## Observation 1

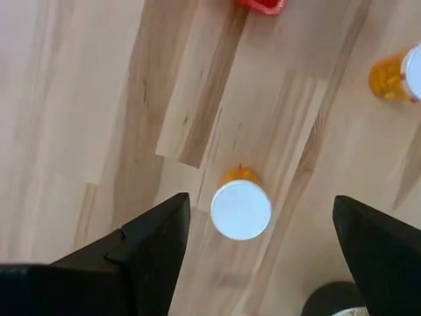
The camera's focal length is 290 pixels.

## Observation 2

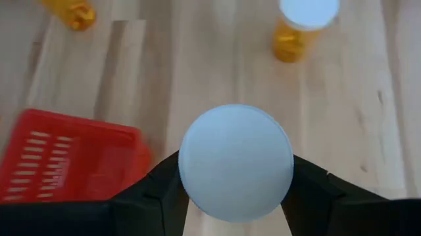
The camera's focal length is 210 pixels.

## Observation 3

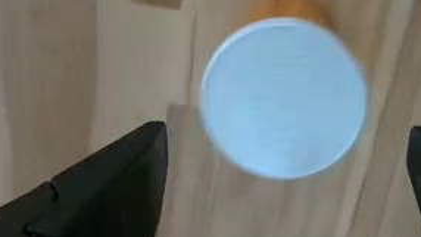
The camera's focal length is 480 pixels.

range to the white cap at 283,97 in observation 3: 5.1 inches.
